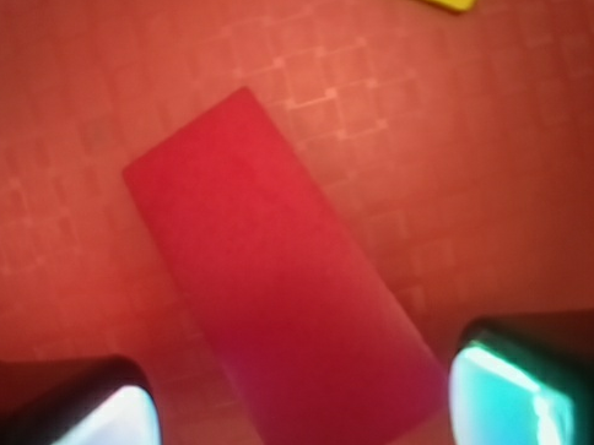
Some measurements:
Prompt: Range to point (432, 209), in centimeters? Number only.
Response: 8.7

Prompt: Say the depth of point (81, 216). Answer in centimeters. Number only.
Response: 8.7

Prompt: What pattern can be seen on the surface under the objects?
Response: A woven, basket-like pattern

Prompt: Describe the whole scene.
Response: A plain red four-sided object lies at an angle on a reddish surface. Two gripper fingertips with bright, pale areas show at the bottom corners, and a bit of something yellow shows at the top edge.

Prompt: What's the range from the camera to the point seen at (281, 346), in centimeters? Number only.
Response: 7.5

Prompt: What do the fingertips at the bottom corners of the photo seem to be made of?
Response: They look like dark plastic or rubber with a shiny, pale inner part, though the blur makes it hard to be sure.

